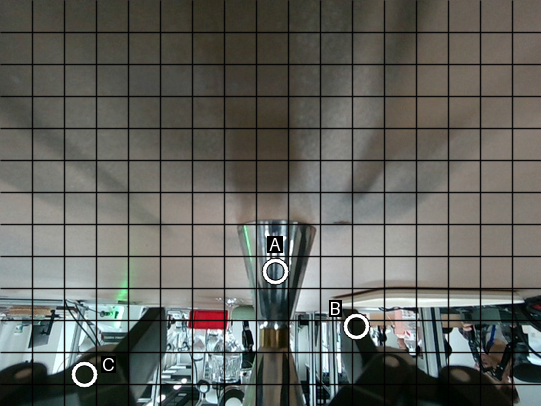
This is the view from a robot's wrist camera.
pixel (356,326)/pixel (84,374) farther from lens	pixel (356,326)
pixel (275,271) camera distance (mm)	151
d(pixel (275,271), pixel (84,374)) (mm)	81
